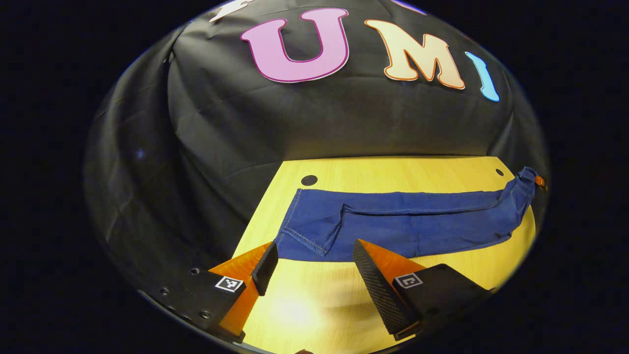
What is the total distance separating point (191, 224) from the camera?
50.9cm

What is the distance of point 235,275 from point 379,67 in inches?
20.19

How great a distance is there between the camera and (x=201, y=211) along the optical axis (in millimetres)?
590

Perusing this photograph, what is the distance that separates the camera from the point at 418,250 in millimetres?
244

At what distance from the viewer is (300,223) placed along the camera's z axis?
0.375 meters

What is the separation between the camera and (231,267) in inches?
3.10

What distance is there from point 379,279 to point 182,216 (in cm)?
72.6

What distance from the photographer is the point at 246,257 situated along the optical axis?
98 millimetres

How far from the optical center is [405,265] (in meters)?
0.079

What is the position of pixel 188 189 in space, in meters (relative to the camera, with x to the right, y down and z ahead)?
(-0.562, 0.048, 0.540)

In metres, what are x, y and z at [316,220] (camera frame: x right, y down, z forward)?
(0.007, 0.114, 0.373)

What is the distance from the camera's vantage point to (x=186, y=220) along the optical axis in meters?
0.490
